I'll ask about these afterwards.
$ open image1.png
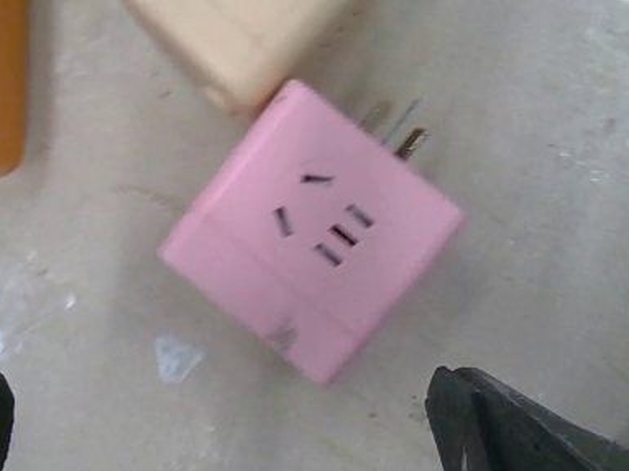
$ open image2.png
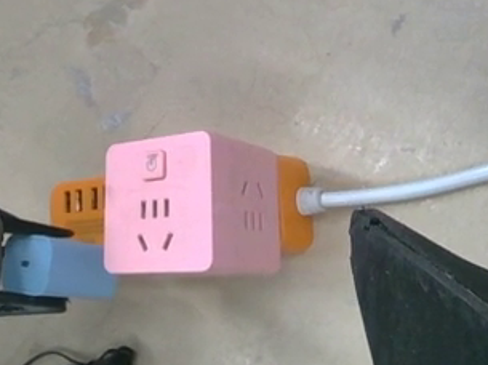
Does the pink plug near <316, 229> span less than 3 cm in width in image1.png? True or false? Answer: False.
